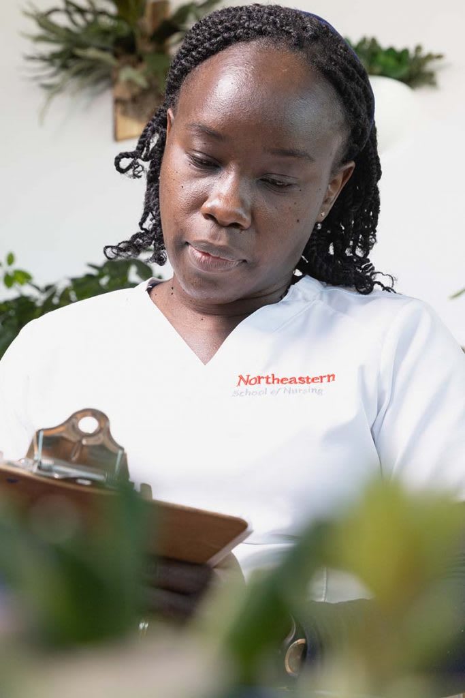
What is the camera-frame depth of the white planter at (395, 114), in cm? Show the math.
Edges: (376, 76), (385, 152)
Physical span across the view ~ 10.3 cm
Span in pixels = sqrt((385 - 376)**2 + (152 - 76)**2) = 77 px
Focal length ~ 1790 px
Distance = focal length * physical span / span in pixels = 1790 * 10.3 / 77 = 239.4 cm
